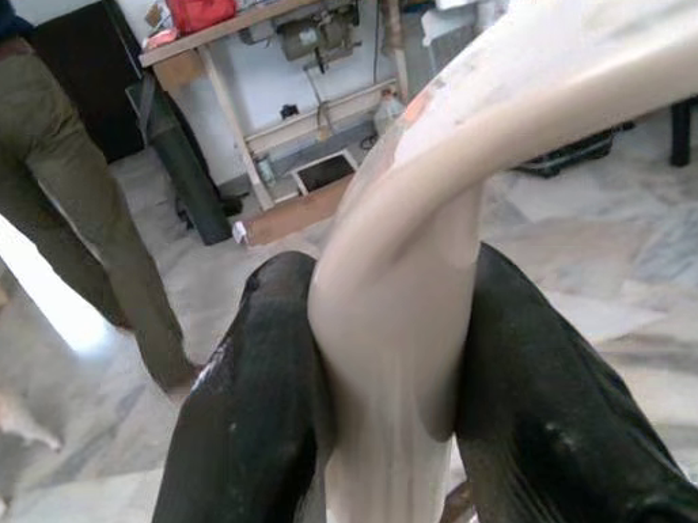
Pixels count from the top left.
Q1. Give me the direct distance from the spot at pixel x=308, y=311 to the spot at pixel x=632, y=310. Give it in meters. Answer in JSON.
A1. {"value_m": 1.179}

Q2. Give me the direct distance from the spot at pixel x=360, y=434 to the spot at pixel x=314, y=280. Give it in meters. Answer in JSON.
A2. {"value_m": 0.025}

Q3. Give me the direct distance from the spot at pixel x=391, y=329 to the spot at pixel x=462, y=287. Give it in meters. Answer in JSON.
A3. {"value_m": 0.010}

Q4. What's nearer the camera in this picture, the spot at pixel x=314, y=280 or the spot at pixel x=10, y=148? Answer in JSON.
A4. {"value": "spot at pixel x=314, y=280"}

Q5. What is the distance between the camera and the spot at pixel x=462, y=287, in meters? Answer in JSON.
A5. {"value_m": 0.065}

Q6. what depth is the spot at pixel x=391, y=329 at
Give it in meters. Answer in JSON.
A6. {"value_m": 0.064}

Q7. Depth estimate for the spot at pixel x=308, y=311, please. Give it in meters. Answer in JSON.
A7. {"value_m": 0.073}

